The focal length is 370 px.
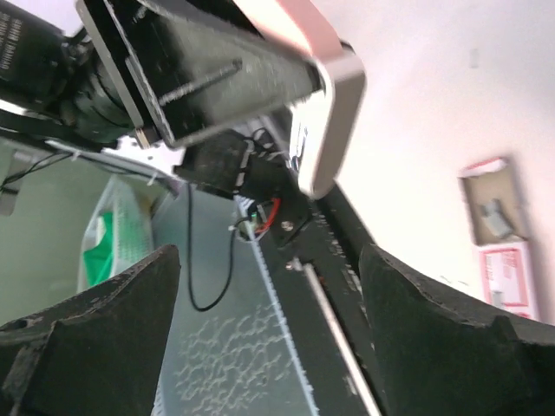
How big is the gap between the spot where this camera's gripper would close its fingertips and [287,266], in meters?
0.35

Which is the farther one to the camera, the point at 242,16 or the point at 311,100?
the point at 242,16

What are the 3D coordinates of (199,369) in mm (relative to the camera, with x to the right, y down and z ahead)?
(-124, 257, 590)

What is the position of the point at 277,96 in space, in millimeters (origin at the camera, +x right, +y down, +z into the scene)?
(0, -47, 156)

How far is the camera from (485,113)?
1.125 ft

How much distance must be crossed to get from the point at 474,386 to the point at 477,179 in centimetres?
30.6

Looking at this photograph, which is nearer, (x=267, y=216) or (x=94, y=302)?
(x=94, y=302)

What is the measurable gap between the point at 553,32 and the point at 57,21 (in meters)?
0.66

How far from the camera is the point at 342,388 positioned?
38.6 cm

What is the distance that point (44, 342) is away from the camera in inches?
2.37

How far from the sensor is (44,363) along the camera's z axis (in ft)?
0.20

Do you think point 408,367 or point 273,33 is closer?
point 408,367

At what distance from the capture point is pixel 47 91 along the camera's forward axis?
0.738 ft

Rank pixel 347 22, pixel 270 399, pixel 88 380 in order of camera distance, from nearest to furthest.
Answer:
pixel 88 380 → pixel 270 399 → pixel 347 22

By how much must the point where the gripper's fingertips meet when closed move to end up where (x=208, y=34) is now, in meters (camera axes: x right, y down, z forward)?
(-0.026, -0.091, 0.008)

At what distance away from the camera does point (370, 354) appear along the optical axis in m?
0.37

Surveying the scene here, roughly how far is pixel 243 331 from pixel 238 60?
1.462ft

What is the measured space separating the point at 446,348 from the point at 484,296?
0.26 meters

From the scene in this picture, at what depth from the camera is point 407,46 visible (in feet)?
1.43

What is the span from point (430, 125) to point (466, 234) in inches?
4.82

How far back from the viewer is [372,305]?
132 mm

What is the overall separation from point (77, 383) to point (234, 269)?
0.52 metres

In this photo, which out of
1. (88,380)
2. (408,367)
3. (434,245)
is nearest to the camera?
(88,380)

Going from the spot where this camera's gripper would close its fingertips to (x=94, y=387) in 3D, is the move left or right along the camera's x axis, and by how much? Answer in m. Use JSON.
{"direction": "left", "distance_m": 0.035}

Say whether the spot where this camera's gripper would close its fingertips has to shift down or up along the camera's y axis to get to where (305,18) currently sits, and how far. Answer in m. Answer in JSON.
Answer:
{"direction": "up", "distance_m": 0.093}

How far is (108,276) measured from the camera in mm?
760

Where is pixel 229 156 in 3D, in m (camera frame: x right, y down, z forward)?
(-0.062, -0.066, 0.477)
